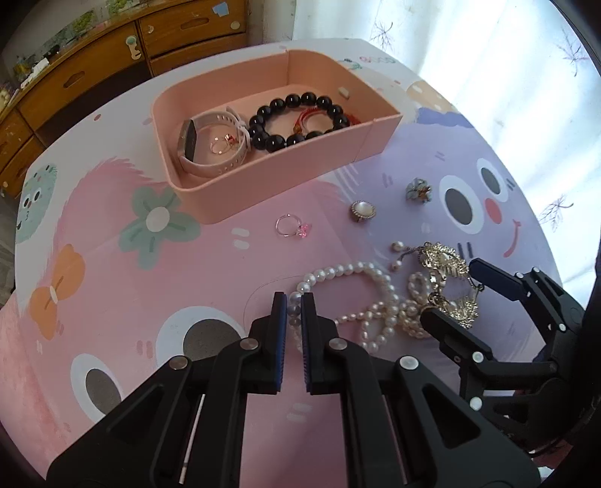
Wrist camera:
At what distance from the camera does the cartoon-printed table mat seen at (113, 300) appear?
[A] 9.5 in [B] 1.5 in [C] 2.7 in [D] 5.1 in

[D] 5.1 in

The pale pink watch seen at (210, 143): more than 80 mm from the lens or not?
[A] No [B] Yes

[B] Yes

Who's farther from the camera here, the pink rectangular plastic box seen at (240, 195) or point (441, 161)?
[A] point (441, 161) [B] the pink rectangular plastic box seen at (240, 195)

[A] point (441, 161)

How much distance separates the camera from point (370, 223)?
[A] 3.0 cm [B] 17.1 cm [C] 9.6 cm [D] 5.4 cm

[B] 17.1 cm

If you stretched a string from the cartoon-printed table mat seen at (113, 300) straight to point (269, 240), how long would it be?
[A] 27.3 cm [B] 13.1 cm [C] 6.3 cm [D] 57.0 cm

[B] 13.1 cm

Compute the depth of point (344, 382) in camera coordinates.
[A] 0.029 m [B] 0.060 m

[B] 0.060 m

